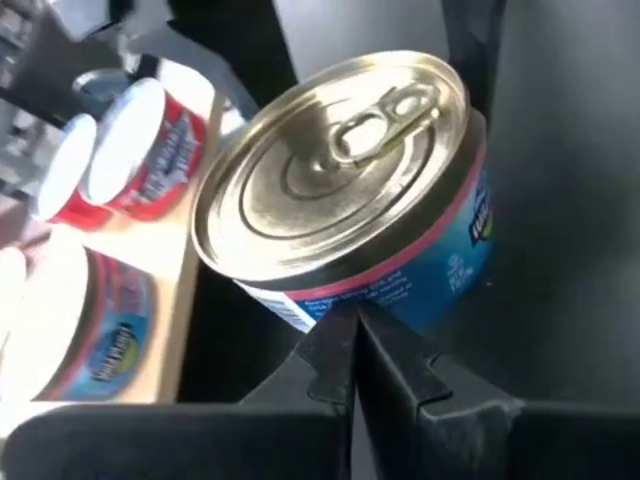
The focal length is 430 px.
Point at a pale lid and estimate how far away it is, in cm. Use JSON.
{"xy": [338, 159], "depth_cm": 11.5}
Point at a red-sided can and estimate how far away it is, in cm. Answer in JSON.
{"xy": [148, 152], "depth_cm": 23.5}
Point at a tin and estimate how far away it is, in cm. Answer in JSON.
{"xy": [80, 338], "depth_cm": 19.8}
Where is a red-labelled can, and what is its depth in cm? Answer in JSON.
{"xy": [59, 206], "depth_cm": 28.9}
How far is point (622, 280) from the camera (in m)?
0.146
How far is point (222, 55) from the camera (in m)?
0.134
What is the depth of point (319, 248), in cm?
10.3
